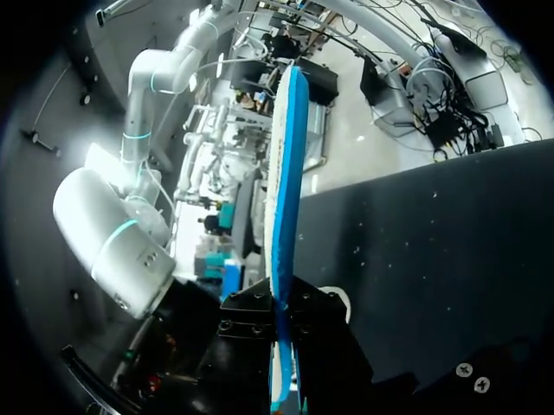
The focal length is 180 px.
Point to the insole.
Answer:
(284, 173)

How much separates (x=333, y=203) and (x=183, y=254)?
5255 millimetres

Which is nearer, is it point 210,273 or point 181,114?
point 210,273

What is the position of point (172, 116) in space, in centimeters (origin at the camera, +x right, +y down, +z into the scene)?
(-277.9, -244.7, 355.6)

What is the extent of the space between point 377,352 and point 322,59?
11.425 feet

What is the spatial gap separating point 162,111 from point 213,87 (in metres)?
2.41

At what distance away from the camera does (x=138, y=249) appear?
0.14 metres

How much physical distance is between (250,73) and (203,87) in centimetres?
361.2

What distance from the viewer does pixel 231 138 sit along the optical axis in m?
3.77

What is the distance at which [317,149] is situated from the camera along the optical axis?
1886mm

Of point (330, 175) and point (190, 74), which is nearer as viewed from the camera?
point (190, 74)

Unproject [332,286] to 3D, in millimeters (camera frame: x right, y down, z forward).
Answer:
(87, 128, 290)

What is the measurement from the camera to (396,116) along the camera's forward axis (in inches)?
26.93

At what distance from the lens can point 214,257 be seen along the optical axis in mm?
1860

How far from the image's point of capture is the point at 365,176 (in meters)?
1.24

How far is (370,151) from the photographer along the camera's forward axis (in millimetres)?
1213

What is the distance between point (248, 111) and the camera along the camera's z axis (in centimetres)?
187.1

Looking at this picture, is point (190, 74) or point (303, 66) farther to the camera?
point (303, 66)
